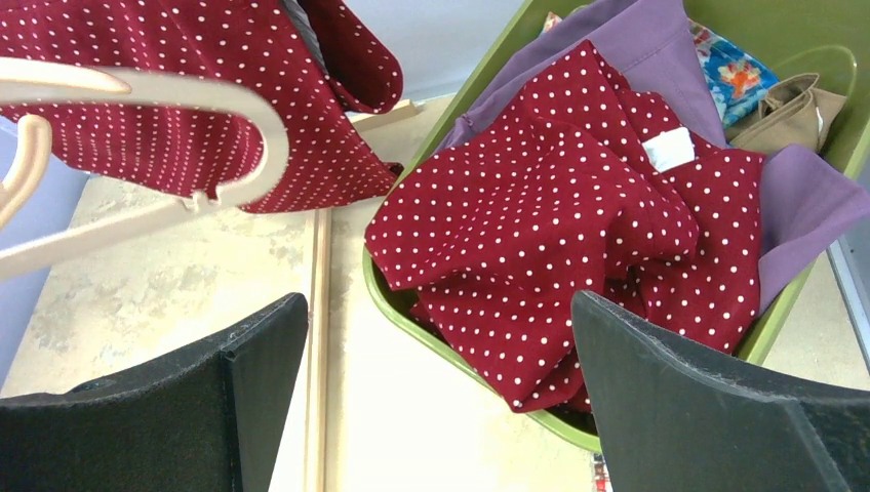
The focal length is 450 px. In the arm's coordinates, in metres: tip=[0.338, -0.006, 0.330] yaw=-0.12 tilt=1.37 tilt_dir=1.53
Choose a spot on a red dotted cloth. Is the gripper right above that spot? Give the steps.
Red dotted cloth: at (539, 214)
Spot straight below the gripper: (512, 368)
Offset right in the picture ≈ 0.026 m
Offset up in the picture ≈ 0.085 m
Picture right, in the arm's axes = (cos(yaw), sin(yaw)) = (cos(-0.12), sin(-0.12)) = (0.993, -0.120)
Picture up, in the arm's axes = (-sin(yaw), cos(yaw)) = (0.120, 0.993)
Move = offset right × picture right + offset up × picture up = 0.026 × (0.993, -0.120) + 0.085 × (0.120, 0.993) = (0.036, 0.081) m
New position = tip + move = (0.338, -0.006) + (0.036, 0.081) = (0.374, 0.075) m
Distance to move = √(0.036² + 0.081²) = 0.089 m
Lined up (within 0.02 m)? 0.089 ≥ 0.02, so no
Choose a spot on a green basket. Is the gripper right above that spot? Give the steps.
Green basket: at (801, 35)
Spot straight below the gripper: (512, 368)
Offset right in the picture ≈ 0.236 m
Offset up in the picture ≈ 0.256 m
Picture right, in the arm's axes = (cos(yaw), sin(yaw)) = (cos(-0.12), sin(-0.12)) = (0.993, -0.120)
Picture up, in the arm's axes = (-sin(yaw), cos(yaw)) = (0.120, 0.993)
Move = offset right × picture right + offset up × picture up = 0.236 × (0.993, -0.120) + 0.256 × (0.120, 0.993) = (0.265, 0.226) m
New position = tip + move = (0.338, -0.006) + (0.265, 0.226) = (0.603, 0.220) m
Distance to move = √(0.265² + 0.226²) = 0.348 m
Lined up (within 0.02 m)? 0.348 ≥ 0.02, so no
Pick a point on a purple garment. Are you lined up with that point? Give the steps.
Purple garment: at (814, 200)
Spot straight below the gripper: (512, 368)
Offset right in the picture ≈ 0.185 m
Offset up in the picture ≈ 0.095 m
Picture right, in the arm's axes = (cos(yaw), sin(yaw)) = (cos(-0.12), sin(-0.12)) = (0.993, -0.120)
Picture up, in the arm's axes = (-sin(yaw), cos(yaw)) = (0.120, 0.993)
Move = offset right × picture right + offset up × picture up = 0.185 × (0.993, -0.120) + 0.095 × (0.120, 0.993) = (0.195, 0.072) m
New position = tip + move = (0.338, -0.006) + (0.195, 0.072) = (0.533, 0.066) m
Distance to move = √(0.195² + 0.072²) = 0.208 m
Lined up (within 0.02 m)? 0.208 ≥ 0.02, so no
